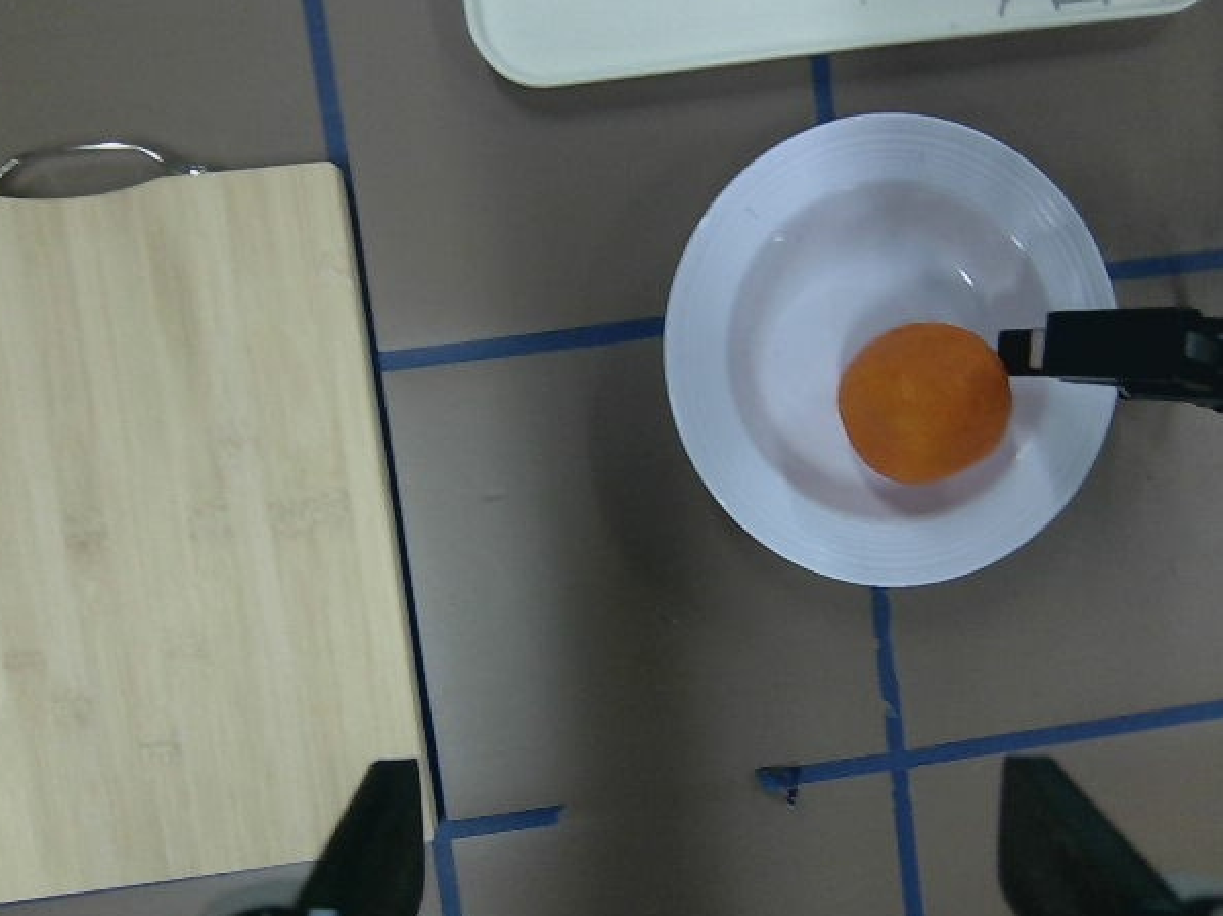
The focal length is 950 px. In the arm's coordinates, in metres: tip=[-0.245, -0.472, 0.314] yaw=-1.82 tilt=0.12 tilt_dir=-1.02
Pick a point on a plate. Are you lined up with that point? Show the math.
Plate: at (788, 256)
Going straight down, the gripper lands at: (606, 541)
Offset right in the image ≈ 0.091 m
Offset up in the image ≈ 0.139 m
Image right, in the arm's axes = (cos(yaw), sin(yaw)) = (cos(-1.82), sin(-1.82)) = (-0.247, -0.969)
Image up, in the arm's axes = (-sin(yaw), cos(yaw)) = (0.969, -0.247)
Move = offset right · image right + offset up · image up = 0.091 · (-0.247, -0.969) + 0.139 · (0.969, -0.247) = (0.112, -0.123) m
Goal = tip + move = (-0.245, -0.472) + (0.112, -0.123) = (-0.133, -0.595) m
Distance to move = √(0.112² + (-0.123)²) = 0.166 m
Lined up (within 0.02 m)? 0.166 ≥ 0.02, so no
